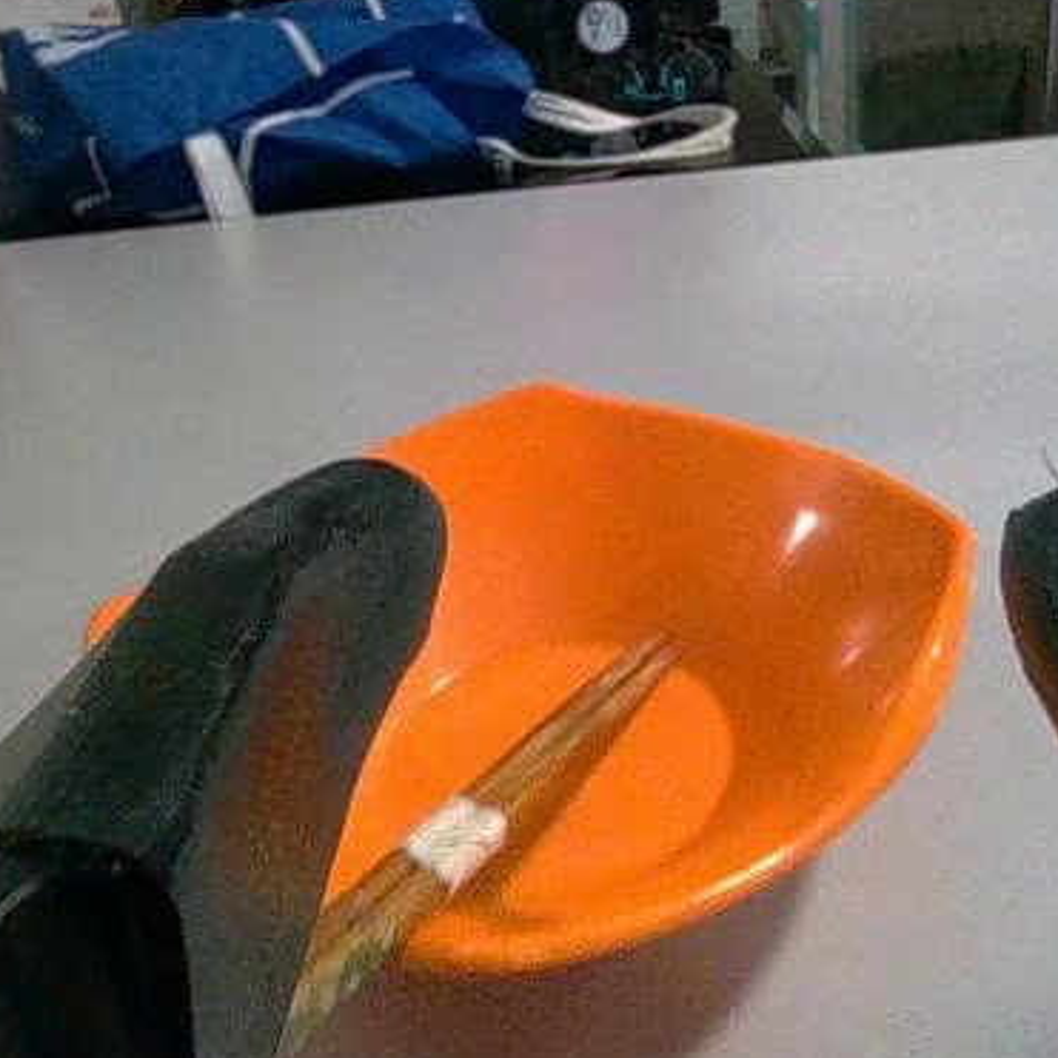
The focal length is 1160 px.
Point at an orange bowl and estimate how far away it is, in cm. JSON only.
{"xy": [805, 583], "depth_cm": 28.1}
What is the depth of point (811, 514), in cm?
29.1
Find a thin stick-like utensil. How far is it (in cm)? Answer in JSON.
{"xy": [363, 928], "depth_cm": 17.9}
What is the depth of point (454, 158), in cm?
81.8
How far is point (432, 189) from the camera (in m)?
0.829
